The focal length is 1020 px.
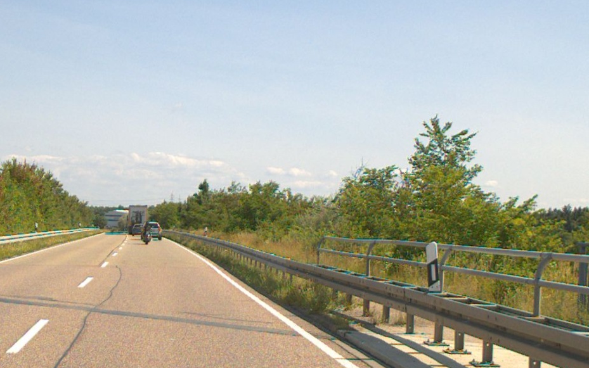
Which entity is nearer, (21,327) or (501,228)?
(21,327)

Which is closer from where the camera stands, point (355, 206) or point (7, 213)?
point (355, 206)

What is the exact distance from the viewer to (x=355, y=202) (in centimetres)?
4711

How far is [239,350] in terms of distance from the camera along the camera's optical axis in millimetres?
12616

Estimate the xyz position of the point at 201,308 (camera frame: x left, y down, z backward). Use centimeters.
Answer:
(170, 218, -1872)

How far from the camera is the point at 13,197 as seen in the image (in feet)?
236

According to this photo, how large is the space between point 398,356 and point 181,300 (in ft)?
31.8

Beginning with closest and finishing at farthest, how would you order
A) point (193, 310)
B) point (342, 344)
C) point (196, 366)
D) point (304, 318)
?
point (196, 366) < point (342, 344) < point (304, 318) < point (193, 310)

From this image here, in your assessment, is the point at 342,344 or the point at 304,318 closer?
the point at 342,344

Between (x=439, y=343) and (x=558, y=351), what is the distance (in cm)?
424

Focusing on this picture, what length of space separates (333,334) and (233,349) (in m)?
2.65

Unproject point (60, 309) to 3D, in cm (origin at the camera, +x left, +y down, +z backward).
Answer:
(412, 212, -1773)

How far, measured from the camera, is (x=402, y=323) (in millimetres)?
15304

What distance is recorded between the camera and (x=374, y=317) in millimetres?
16783

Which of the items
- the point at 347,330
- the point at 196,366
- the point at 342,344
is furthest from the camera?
the point at 347,330

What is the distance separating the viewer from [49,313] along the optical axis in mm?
16965

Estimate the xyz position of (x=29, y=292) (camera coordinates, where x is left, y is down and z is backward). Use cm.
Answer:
(579, 227, -2195)

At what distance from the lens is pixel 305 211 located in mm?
80409

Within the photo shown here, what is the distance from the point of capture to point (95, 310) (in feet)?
58.9

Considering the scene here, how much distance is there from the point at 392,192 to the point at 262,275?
2031 cm

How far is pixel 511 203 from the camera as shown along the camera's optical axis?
3163cm

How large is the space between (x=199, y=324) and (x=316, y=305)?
2487 mm

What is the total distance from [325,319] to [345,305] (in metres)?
1.52
